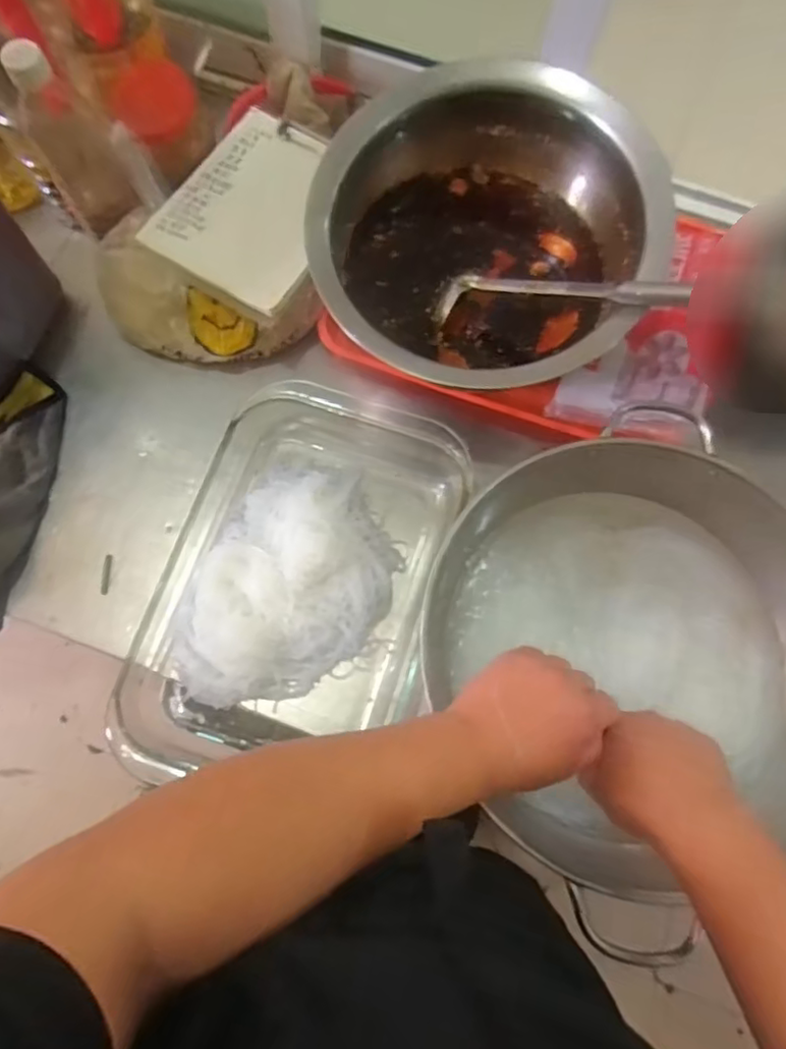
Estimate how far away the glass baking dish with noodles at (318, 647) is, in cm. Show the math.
Edges: (295, 381), (176, 780)
Real size ~ 38.8 cm
Size in pixels = sqrt((295 - 176)**2 + (780 - 381)**2) = 416 px
Focal length ~ 630 px
Distance = focal length * real size / size in pixels = 630 * 38.8 / 416 = 58.8 cm
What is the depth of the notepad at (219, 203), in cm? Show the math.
Edges: (302, 127), (202, 283)
Real size ~ 18.7 cm
Size in pixels = sqrt((302 - 202)**2 + (283 - 127)**2) = 185 px
Distance = focal length * real size / size in pixels = 630 * 18.7 / 185 = 63.7 cm
